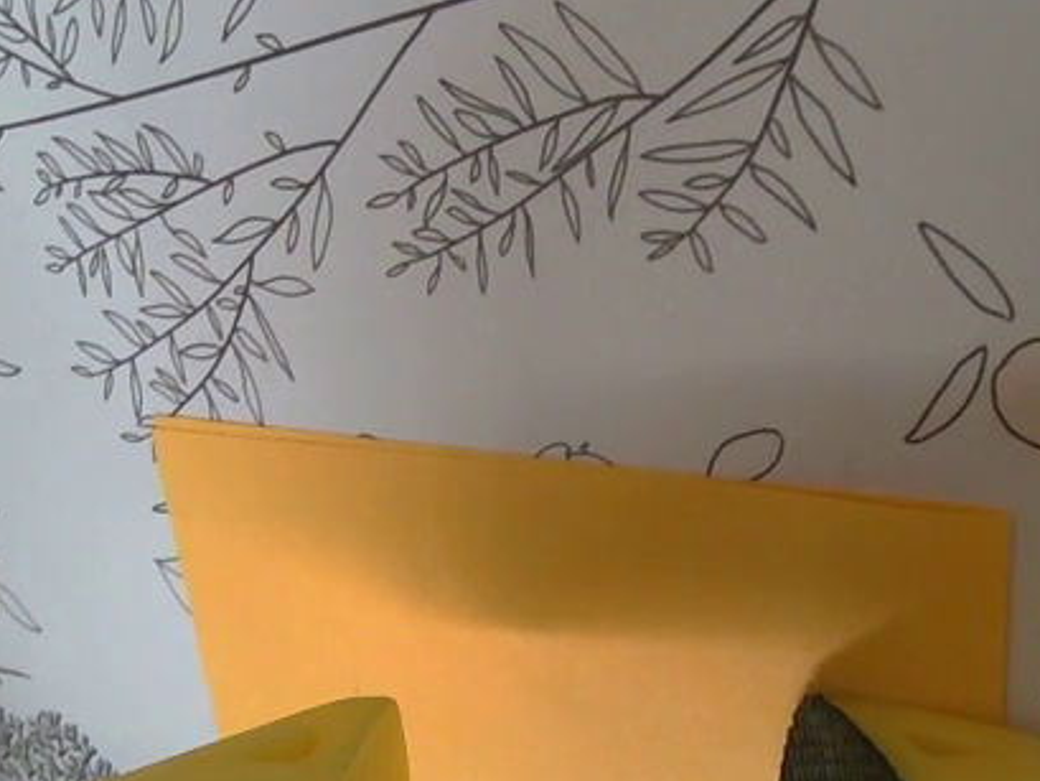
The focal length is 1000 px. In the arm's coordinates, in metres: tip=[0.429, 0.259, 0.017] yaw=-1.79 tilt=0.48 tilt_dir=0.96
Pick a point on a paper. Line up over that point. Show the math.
Paper: at (596, 644)
Where the gripper would land: (641, 707)
Offset right in the image ≈ -0.005 m
Offset up in the image ≈ 0.006 m
Image right, in the arm's axes = (cos(yaw), sin(yaw)) = (cos(-1.79), sin(-1.79)) = (-0.217, -0.976)
Image up, in the arm's axes = (-sin(yaw), cos(yaw)) = (0.976, -0.217)
Move = offset right × image right + offset up × image up = -0.005 × (-0.217, -0.976) + 0.006 × (0.976, -0.217) = (0.007, 0.004) m
Goal = tip + move = (0.429, 0.259) + (0.007, 0.004) = (0.436, 0.263) m
Distance to move = √(0.007² + 0.004²) = 0.008 m
Lined up already (within 0.02 m)? 0.008 < 0.02, so yes
